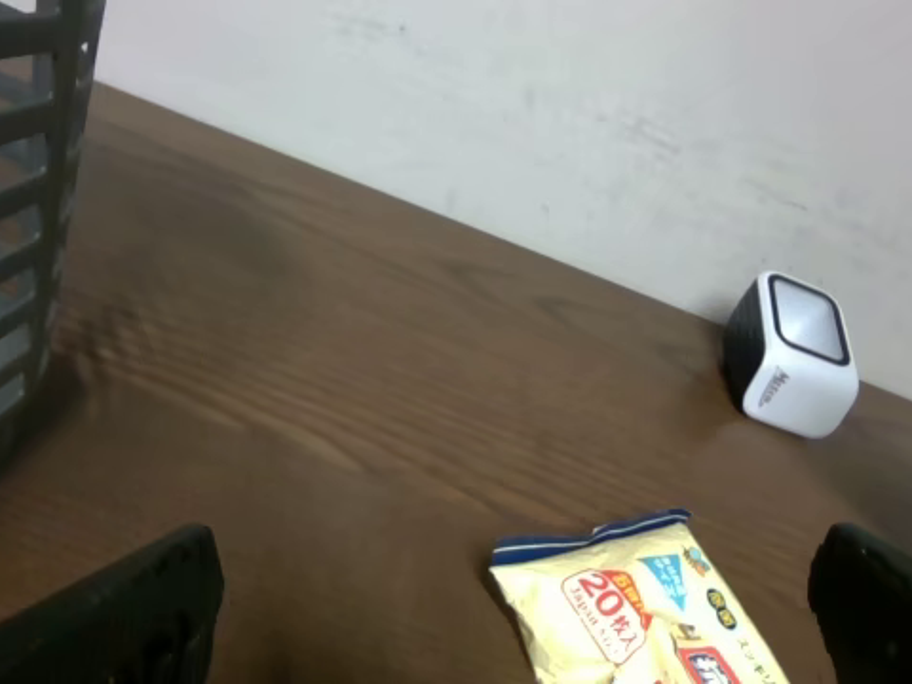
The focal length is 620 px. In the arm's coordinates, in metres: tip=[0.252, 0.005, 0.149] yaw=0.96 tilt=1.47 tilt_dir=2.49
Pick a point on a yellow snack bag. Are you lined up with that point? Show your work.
Yellow snack bag: at (620, 597)
Going straight down, the gripper lands: below the picture
Error right in the picture ≈ 0.101 m
Error up in the picture ≈ 0.100 m
Picture right, in the arm's axes = (cos(yaw), sin(yaw)) = (cos(0.96), sin(0.96)) = (0.574, 0.819)
Picture up, in the arm's axes = (-sin(yaw), cos(yaw)) = (-0.819, 0.574)
Move = error right · picture right + error up · picture up = 0.101 · (0.574, 0.819) + 0.100 · (-0.819, 0.574) = (-0.024, 0.140) m
Goal = tip + move = (0.252, 0.005) + (-0.024, 0.140) = (0.228, 0.145) m
Length of the move = √((-0.024)² + 0.140²) = 0.142 m
Lined up (within 0.02 m)? 0.142 ≥ 0.02, so no
